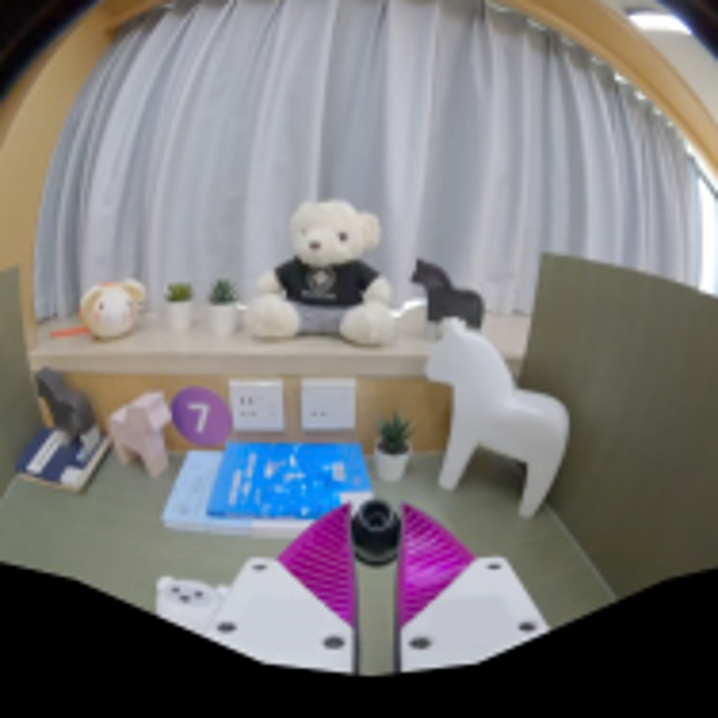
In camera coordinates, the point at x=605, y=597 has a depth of 25 cm.
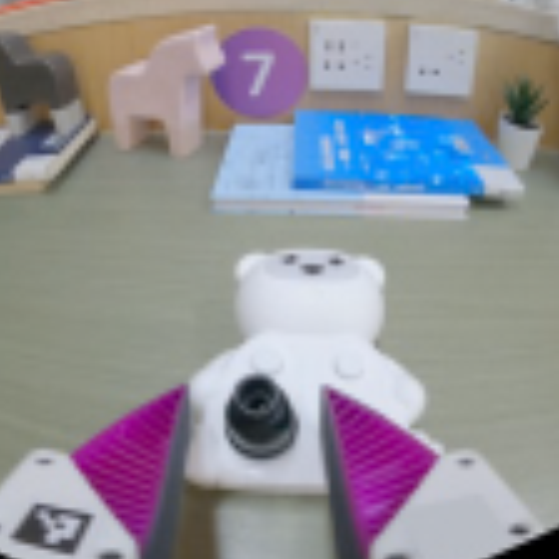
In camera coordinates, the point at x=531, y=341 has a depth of 28 cm.
